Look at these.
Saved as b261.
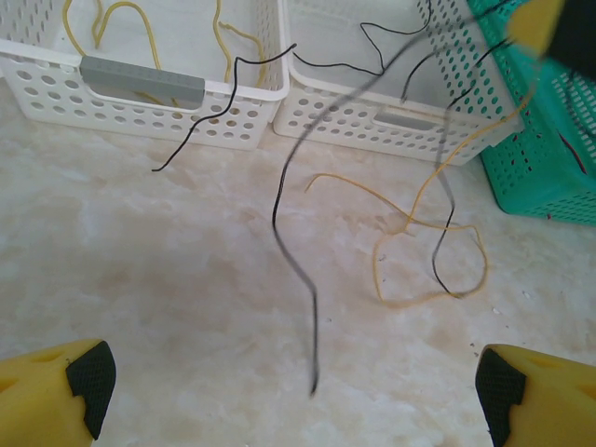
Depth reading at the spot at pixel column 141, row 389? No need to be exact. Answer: about 23 cm
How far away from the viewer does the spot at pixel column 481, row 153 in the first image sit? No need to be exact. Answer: about 45 cm
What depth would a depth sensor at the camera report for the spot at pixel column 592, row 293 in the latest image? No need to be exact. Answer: about 41 cm
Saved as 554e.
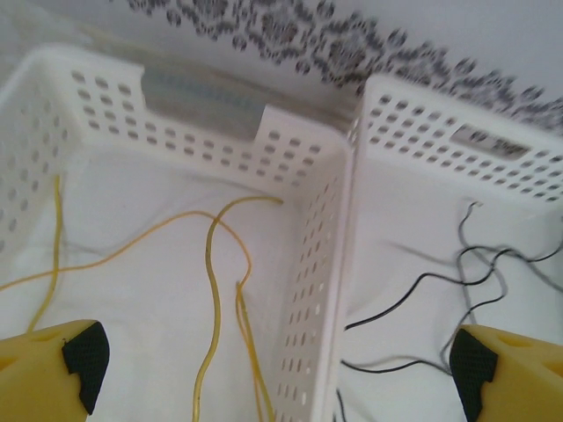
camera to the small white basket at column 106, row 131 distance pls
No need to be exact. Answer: about 27 cm
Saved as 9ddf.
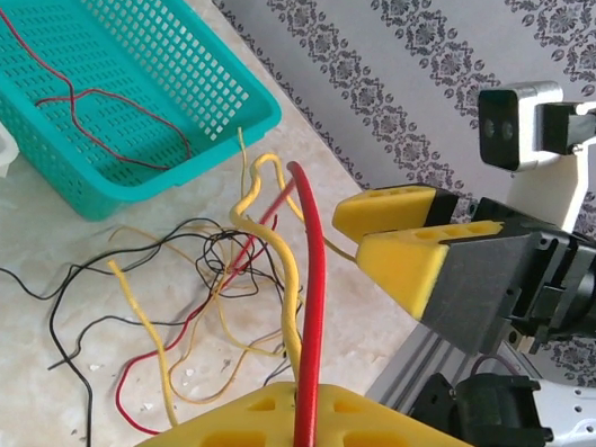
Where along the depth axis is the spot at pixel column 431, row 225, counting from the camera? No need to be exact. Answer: about 27 cm
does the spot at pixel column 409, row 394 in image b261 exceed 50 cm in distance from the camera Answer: no
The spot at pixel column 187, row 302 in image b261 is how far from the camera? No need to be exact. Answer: about 27 cm
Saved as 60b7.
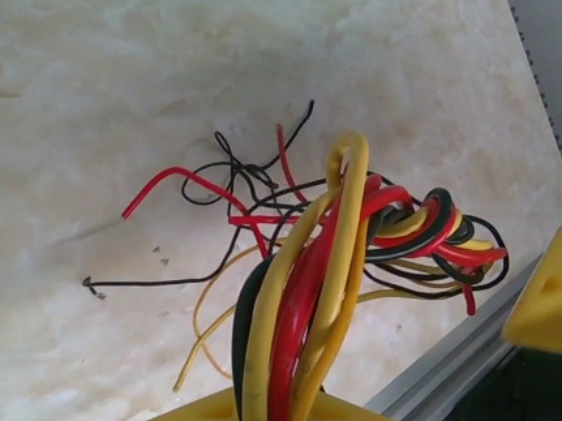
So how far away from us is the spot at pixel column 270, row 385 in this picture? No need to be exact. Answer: about 7 cm
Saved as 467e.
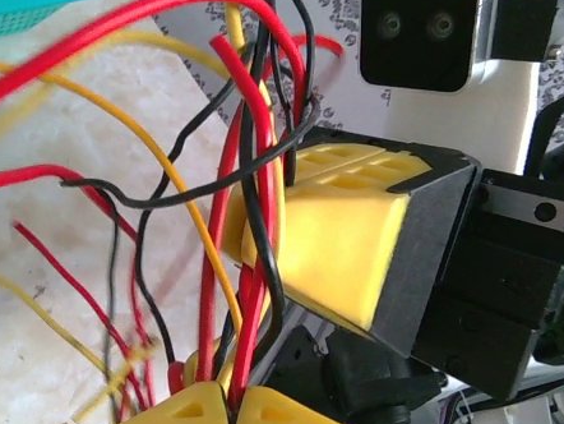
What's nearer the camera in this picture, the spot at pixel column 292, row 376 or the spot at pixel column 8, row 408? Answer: the spot at pixel column 8, row 408
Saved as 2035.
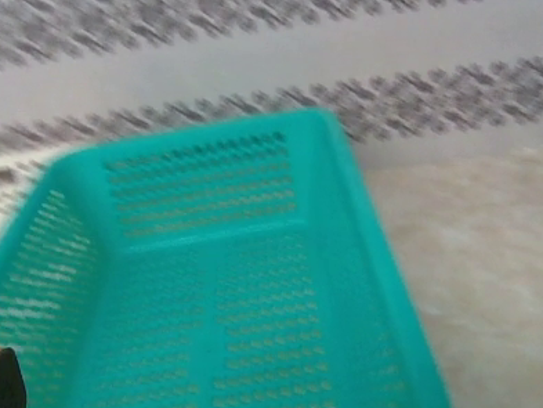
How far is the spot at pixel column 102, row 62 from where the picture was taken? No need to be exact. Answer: about 54 cm
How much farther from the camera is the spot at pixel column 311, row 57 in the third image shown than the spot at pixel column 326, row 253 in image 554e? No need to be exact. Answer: 58 cm
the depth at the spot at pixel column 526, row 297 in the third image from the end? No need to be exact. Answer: about 15 cm
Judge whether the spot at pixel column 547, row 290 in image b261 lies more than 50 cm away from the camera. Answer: no
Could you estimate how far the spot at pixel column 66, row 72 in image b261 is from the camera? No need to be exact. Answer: about 24 cm
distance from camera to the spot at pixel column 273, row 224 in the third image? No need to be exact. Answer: about 56 cm
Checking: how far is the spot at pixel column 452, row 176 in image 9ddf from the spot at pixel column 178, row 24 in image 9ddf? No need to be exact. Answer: about 45 cm
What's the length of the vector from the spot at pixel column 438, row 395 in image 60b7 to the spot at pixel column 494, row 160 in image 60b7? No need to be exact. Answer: about 25 cm
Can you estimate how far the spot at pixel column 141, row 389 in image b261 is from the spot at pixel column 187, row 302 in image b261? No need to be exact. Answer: about 6 cm
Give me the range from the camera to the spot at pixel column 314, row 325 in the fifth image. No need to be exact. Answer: about 59 cm
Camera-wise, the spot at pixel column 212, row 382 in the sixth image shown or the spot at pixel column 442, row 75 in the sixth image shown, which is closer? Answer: the spot at pixel column 212, row 382 in the sixth image shown
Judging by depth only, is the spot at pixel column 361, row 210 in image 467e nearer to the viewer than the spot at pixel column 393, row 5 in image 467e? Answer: yes
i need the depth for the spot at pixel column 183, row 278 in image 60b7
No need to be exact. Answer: about 30 cm
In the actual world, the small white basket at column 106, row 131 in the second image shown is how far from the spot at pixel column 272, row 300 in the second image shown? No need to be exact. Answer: about 18 cm
